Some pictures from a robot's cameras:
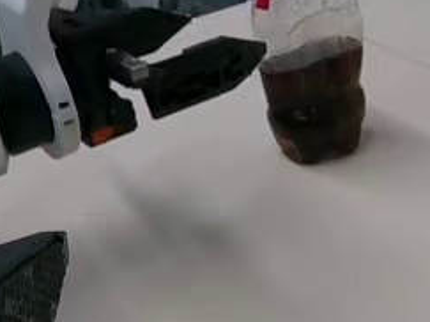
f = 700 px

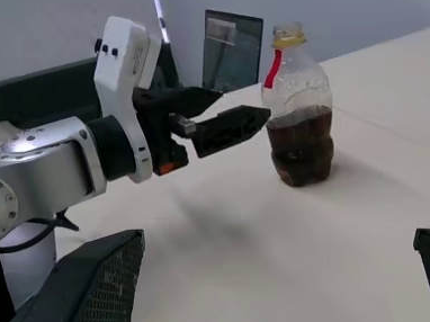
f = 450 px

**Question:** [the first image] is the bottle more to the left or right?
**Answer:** right

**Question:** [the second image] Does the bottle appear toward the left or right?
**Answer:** right

